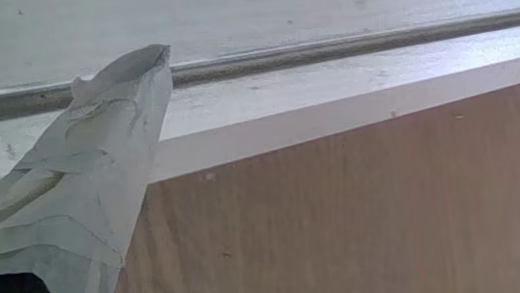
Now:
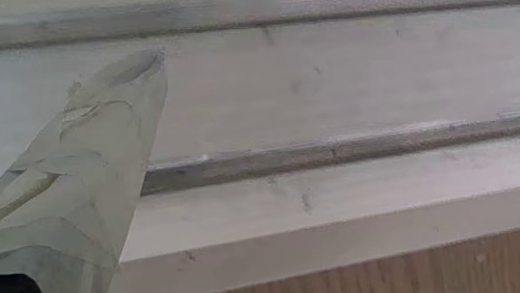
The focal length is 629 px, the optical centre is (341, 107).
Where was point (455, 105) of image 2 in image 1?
[174, 48]
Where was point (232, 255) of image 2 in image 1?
out of view
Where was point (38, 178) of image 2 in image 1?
on the gripper
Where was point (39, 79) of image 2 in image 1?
out of view
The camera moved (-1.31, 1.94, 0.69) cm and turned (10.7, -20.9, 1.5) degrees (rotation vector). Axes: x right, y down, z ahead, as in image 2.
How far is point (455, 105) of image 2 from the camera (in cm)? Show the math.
Match in image 1: (174, 48)
Lens distortion: small
Corrected for the turn = (174, 48) rotated by (-10.7, 20.9, -1.5) degrees = (408, 168)
Parallax in y = 168 − 105 = 63 px
Pixels from centre = 168 − 107 = 61 px
Depth = (focal length × move down − pixels from centre × move ahead) ÷ parallax = (629 × 1.94 − 61 × 0.69) ÷ 63 = (1220.26 − 42.09) ÷ 63 = 1178.17 ÷ 63 = 18.7 cm
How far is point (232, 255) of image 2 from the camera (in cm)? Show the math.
Match in image 1: out of view, so can't triangulate
Estimated depth ≈ 16.9 cm
